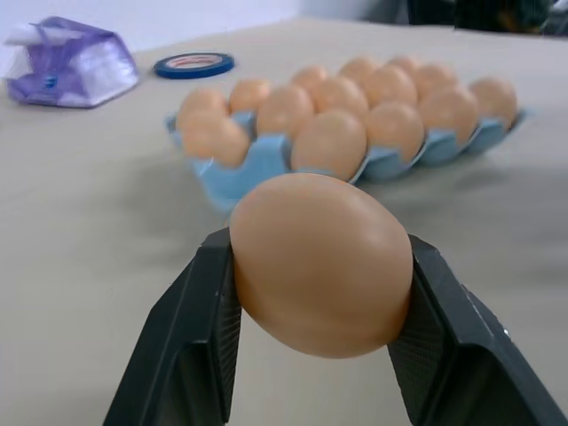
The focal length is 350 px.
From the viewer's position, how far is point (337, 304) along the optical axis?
71mm

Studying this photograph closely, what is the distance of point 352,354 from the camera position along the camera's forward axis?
7.6 cm

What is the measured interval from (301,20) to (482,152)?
731 mm

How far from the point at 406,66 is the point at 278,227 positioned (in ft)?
0.834

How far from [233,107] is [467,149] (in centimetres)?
17.0

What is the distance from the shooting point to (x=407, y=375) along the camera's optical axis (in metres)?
0.075

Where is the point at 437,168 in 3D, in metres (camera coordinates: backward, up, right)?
(-0.248, 0.034, 0.111)

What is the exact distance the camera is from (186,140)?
21.0 centimetres

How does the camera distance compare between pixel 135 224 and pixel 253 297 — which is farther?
pixel 135 224

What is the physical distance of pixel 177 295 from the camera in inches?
2.68

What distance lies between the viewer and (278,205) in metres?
0.078

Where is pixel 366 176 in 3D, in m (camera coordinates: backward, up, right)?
(-0.223, 0.025, 0.053)

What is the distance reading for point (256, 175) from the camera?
19.7cm

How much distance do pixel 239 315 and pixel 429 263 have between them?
4.5 centimetres

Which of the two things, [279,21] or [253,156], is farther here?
[279,21]

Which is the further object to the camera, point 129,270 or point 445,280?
point 129,270

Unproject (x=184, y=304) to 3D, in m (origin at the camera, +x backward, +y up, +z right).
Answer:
(-0.066, -0.017, -0.019)

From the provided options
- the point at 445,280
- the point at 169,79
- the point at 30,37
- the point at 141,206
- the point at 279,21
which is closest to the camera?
the point at 445,280

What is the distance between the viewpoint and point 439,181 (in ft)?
0.768

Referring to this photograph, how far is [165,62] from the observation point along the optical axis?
1.651ft

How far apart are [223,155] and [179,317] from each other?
0.150 metres

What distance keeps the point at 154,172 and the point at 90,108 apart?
0.608ft

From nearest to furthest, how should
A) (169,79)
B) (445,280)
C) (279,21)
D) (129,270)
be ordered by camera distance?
(445,280)
(129,270)
(169,79)
(279,21)
